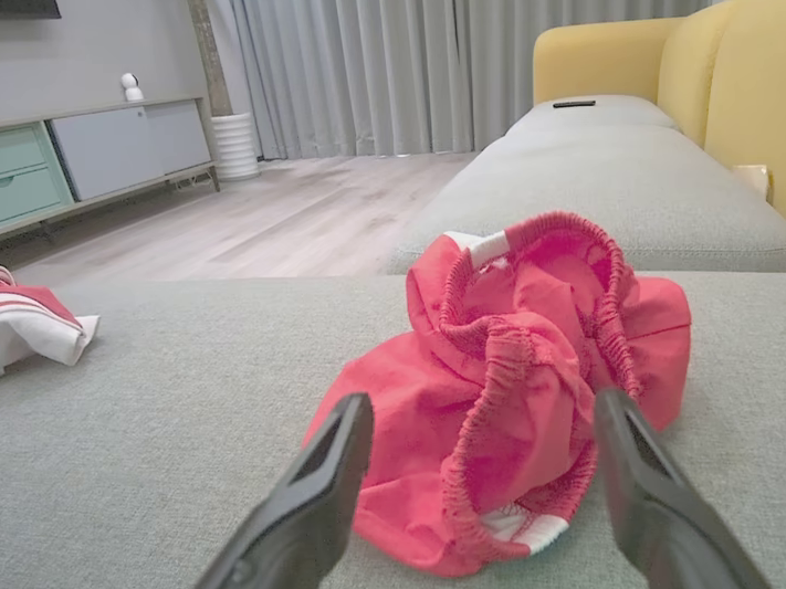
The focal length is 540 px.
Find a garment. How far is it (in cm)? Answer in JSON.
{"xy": [545, 355], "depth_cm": 19.4}
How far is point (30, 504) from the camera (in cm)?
26.1
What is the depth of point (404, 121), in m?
3.852
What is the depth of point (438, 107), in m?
3.777
